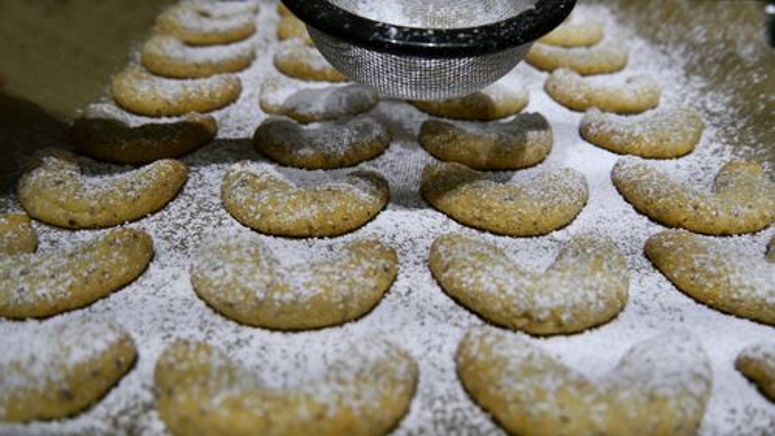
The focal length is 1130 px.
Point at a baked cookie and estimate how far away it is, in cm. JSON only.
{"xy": [583, 401], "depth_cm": 28.4}
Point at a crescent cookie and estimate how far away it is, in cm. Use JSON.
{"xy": [292, 286], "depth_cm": 31.6}
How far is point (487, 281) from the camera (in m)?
0.320
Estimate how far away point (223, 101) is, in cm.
41.6
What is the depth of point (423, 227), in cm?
35.8
